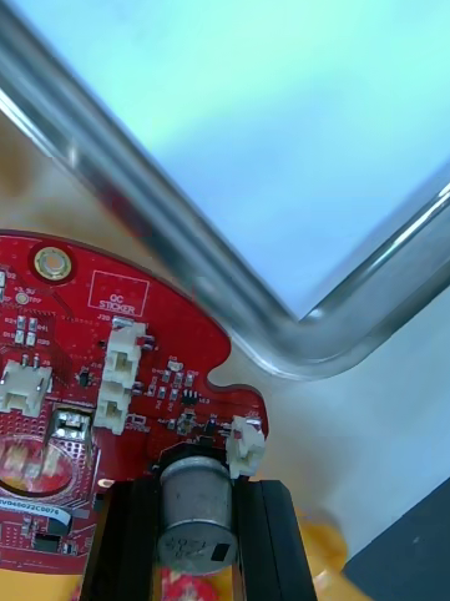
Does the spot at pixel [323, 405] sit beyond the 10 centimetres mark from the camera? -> Yep.
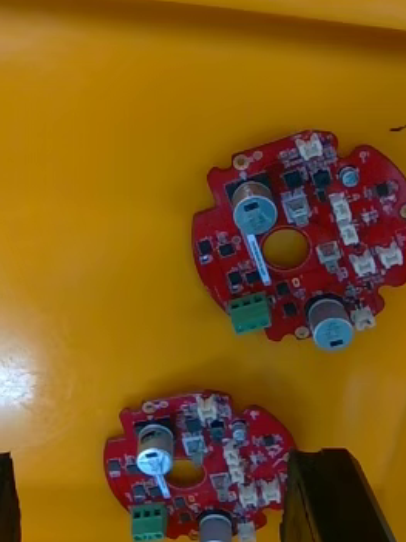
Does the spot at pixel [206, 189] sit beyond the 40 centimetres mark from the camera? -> Nope.
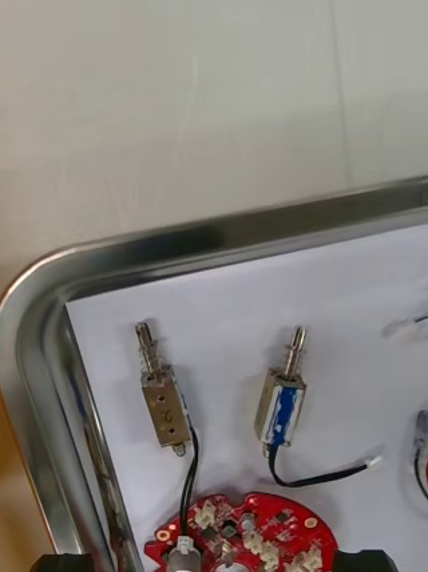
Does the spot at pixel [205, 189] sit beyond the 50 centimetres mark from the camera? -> Nope.
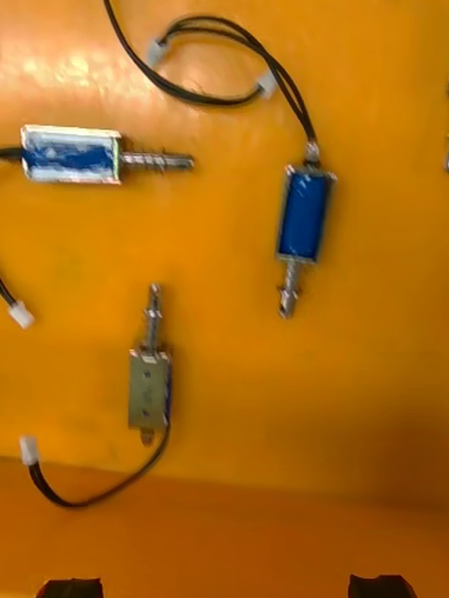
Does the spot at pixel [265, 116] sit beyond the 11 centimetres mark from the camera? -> Yep.
